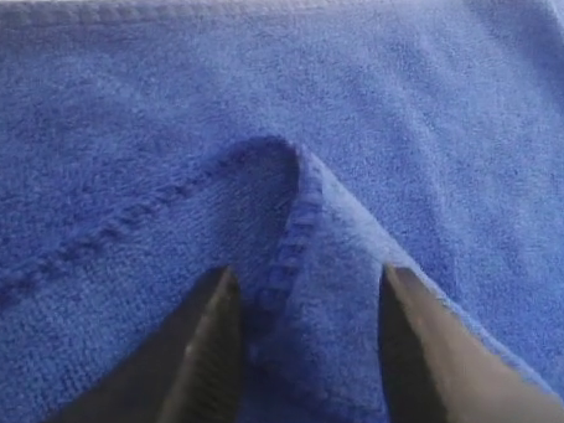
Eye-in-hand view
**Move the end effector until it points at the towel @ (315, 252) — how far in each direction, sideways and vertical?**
Right by 2 mm, up by 6 mm

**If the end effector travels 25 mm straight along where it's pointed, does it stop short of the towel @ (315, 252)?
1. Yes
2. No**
2.

